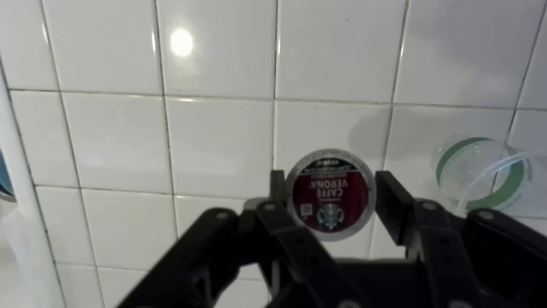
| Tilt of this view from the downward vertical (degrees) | 21 |
